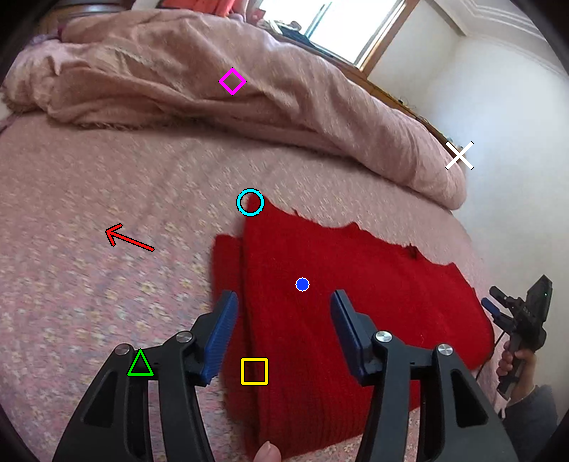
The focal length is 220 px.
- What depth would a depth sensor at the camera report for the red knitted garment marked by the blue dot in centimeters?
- approximately 19.1 centimetres
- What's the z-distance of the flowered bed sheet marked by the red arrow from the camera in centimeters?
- approximately 15.1 centimetres
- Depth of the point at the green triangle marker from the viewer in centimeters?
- approximately 6.1 centimetres
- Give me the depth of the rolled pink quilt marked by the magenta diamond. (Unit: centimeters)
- approximately 24.3 centimetres
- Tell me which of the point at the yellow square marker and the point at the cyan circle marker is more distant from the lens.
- the point at the cyan circle marker
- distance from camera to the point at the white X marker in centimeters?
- approximately 146.8 centimetres
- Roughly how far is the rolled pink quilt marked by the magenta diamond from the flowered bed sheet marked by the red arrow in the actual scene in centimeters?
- approximately 24.8 centimetres
